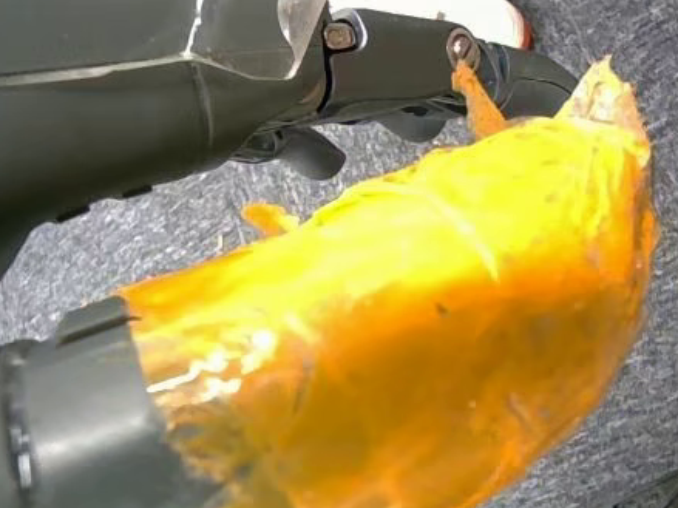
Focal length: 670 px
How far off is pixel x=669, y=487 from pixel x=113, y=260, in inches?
28.7 inches

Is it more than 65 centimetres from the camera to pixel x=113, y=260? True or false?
true

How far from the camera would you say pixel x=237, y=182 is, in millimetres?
814 millimetres

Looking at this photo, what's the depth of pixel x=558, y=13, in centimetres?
61.9 centimetres

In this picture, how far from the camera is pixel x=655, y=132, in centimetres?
54.8 centimetres

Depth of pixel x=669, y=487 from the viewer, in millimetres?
494 millimetres

